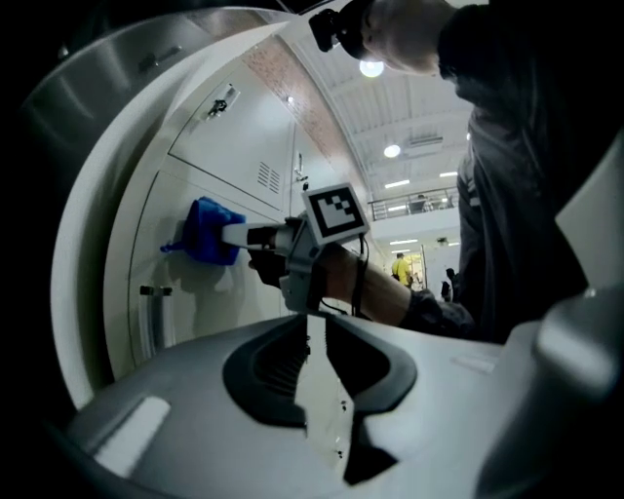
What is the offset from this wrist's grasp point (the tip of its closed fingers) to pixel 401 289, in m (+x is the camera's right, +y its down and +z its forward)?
(0.102, -0.002, 0.054)

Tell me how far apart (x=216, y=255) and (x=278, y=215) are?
0.192m

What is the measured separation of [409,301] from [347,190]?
0.511 ft

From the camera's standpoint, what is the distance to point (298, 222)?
0.162 m

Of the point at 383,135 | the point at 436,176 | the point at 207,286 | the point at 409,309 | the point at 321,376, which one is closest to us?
the point at 409,309

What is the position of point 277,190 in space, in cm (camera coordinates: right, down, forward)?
(-8.8, -14.5, 34.5)

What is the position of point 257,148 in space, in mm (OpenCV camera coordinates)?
(-130, -236, 295)

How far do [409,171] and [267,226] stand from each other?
550.5 cm

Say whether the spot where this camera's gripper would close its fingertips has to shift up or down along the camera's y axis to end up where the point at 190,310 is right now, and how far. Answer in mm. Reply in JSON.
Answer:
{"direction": "down", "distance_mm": 29}

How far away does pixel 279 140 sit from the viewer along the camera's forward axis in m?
0.371

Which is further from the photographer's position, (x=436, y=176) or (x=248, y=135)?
(x=436, y=176)

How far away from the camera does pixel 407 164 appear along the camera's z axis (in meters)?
3.803

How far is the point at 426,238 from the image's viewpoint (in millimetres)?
3717

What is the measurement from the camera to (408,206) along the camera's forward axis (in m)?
3.947

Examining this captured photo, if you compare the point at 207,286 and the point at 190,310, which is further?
the point at 207,286

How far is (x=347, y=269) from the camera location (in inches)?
6.86

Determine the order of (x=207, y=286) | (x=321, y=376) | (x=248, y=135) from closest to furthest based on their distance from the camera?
1. (x=207, y=286)
2. (x=248, y=135)
3. (x=321, y=376)

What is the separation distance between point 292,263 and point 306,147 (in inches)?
22.23

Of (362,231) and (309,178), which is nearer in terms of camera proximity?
(362,231)

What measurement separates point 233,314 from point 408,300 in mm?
254

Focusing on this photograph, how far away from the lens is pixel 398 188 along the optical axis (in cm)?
439.7

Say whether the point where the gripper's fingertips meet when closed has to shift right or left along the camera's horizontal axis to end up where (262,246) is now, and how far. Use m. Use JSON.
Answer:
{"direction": "left", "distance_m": 0.067}

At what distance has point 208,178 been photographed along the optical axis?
195mm

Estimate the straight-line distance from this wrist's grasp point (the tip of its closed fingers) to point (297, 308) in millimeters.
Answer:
73

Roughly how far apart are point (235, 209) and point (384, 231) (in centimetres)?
440.7

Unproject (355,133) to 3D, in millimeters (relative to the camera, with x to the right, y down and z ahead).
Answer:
(1168, -3209, 3368)

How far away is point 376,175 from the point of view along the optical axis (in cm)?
433.2
